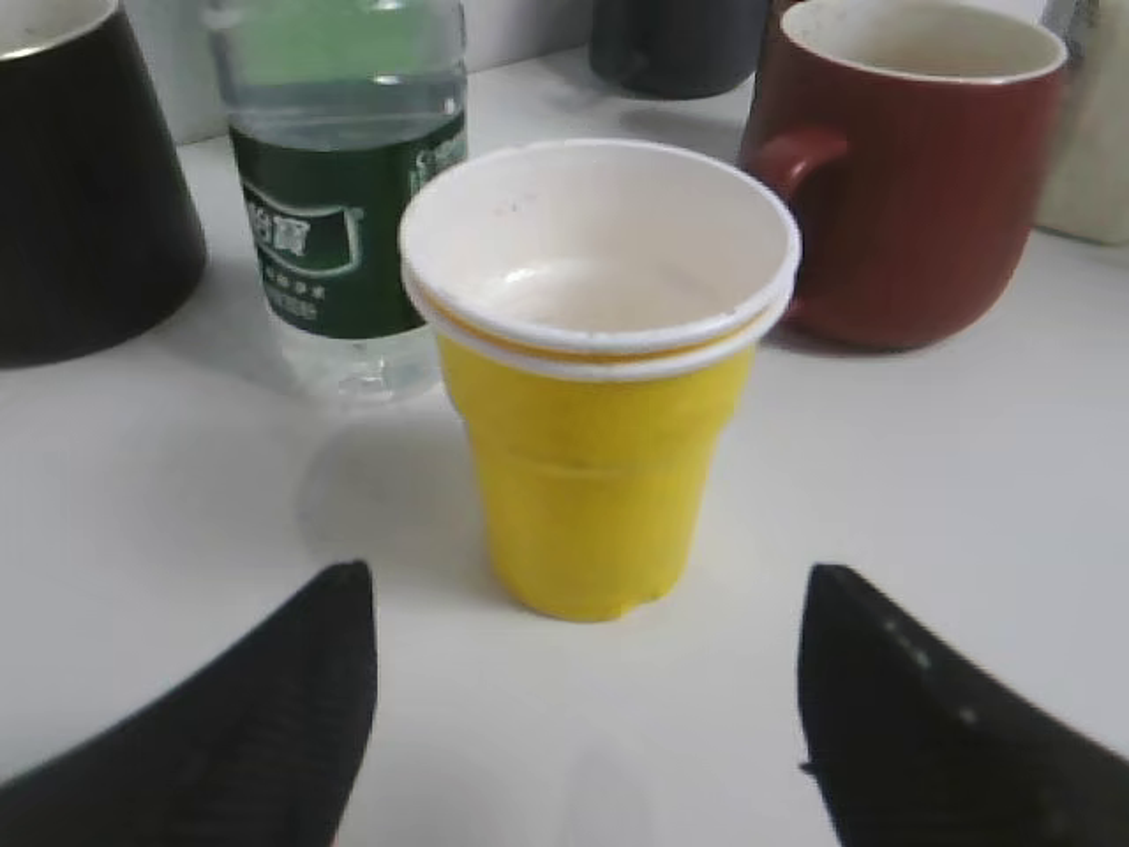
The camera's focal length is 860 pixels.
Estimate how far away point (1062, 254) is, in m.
0.31
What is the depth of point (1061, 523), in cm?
20.7
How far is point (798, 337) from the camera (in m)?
0.27
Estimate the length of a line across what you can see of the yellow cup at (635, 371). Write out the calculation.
Actual size ≈ 9.0 cm
Opposite edges: (565, 141), (691, 551)
Apparent size = √((691 - 565)² + (551 - 141)²) = 429 px
